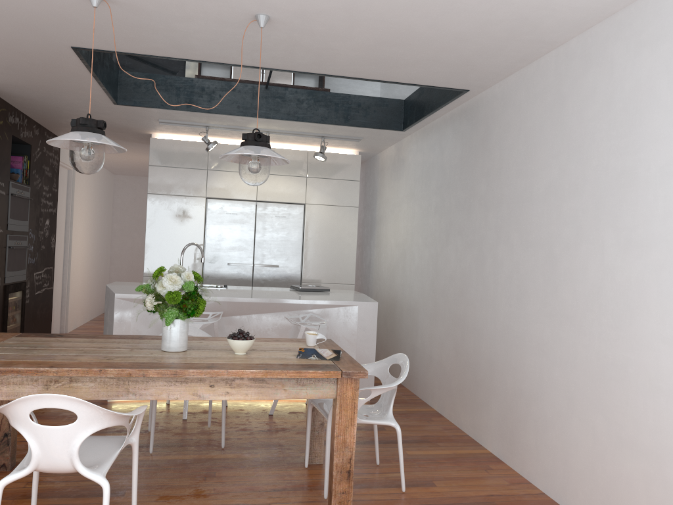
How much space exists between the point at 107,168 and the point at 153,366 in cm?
807

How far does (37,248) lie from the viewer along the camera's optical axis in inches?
254

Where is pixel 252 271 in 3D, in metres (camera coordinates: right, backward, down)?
(-0.97, -6.67, 0.21)

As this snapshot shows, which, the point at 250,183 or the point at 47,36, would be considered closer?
the point at 250,183

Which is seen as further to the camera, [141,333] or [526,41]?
[141,333]

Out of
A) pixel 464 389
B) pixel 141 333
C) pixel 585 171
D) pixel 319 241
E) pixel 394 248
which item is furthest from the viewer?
pixel 319 241

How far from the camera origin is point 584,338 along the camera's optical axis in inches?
116

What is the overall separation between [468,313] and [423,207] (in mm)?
1407

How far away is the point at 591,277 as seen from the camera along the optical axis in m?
2.92

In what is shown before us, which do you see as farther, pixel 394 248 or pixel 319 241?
pixel 319 241

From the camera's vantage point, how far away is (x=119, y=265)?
10.8 metres

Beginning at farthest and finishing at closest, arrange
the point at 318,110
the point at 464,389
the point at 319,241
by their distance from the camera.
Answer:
the point at 319,241 → the point at 318,110 → the point at 464,389

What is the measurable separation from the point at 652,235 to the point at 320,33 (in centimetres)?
202

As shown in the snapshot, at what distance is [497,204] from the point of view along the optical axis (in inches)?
156

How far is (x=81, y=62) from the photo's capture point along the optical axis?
404 cm

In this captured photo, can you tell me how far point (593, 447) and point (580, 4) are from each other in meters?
2.13

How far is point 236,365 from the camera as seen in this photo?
269cm

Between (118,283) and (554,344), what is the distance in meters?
3.80

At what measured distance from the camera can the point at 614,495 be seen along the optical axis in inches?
105

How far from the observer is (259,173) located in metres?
3.01

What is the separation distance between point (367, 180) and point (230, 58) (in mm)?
3991

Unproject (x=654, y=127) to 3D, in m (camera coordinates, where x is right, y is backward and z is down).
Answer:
(1.39, -2.54, -0.54)

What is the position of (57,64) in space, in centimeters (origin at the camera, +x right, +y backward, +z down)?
(-197, -412, -133)
